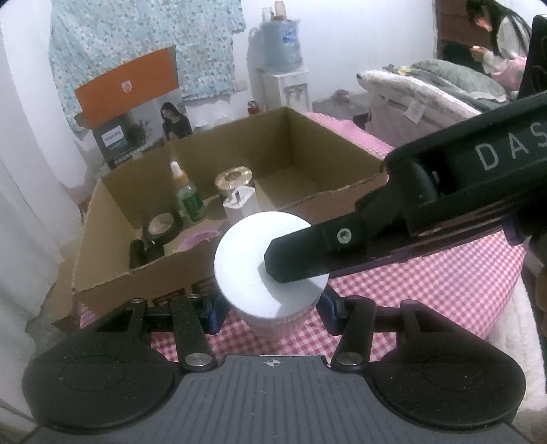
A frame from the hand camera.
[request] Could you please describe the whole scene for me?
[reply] A black gripper is in the foreground with a white rounded object at its fingers, above a pink checked cloth. Behind it is an open brown cardboard box divided into compartments, with a few small items in it. The room beyond has pale walls, a light blue patterned curtain and a blue water bottle on a dispenser.
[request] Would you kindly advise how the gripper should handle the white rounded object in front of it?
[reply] Hold it gently but firmly by its sides so that it doesn't slip or get squashed.
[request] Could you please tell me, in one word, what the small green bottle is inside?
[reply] Box
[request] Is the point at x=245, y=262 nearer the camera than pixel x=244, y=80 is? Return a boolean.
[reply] true
